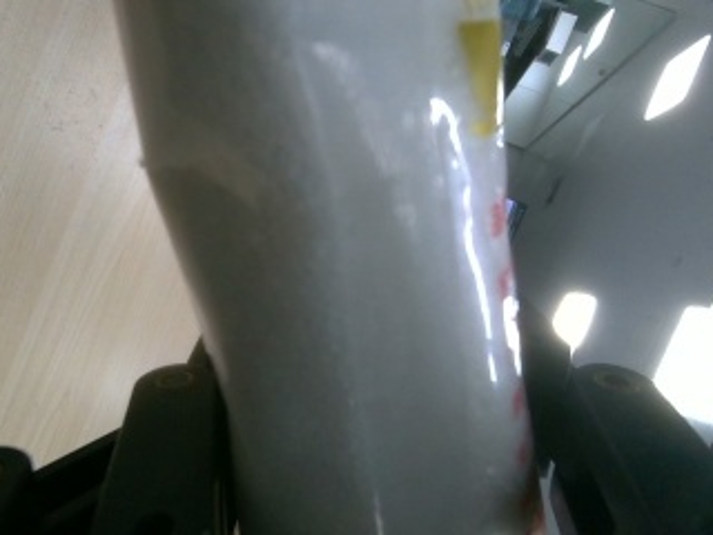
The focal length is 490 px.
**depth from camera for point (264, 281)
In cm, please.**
6.1

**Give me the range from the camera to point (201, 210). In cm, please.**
6.1

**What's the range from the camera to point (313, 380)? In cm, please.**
6.3

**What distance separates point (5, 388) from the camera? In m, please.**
0.246

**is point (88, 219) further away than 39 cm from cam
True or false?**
false

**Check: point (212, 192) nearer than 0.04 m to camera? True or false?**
false

